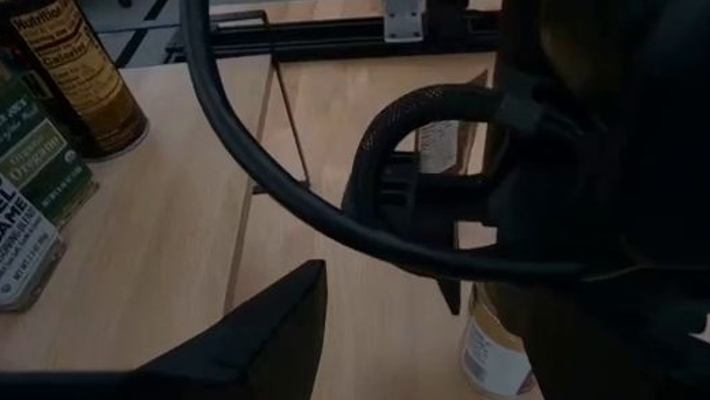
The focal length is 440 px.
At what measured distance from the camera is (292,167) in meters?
0.47

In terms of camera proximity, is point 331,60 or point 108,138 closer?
point 108,138

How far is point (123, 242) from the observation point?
0.23 metres

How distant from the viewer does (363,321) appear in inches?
13.60

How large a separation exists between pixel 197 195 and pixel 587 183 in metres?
0.21

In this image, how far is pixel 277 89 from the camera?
0.56 meters

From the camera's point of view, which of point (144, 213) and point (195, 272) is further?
point (144, 213)

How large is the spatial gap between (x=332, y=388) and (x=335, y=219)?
0.868ft

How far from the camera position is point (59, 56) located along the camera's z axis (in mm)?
231

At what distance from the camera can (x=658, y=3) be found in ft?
0.20

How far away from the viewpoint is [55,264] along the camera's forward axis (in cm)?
22.5

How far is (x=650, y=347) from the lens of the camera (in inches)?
2.42

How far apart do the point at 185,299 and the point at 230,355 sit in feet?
0.51

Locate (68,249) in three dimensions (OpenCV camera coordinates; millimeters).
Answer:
(-145, 25, 231)

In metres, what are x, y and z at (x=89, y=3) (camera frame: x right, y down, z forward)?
(-1.547, -1.148, 2.665)

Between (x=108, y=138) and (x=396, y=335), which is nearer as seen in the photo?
(x=108, y=138)

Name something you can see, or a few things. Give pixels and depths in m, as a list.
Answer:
- yellow-lidded jar [58, 49]: 0.230 m
- green-labelled jar [25, 139]: 0.218 m

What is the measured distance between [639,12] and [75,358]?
0.23 m
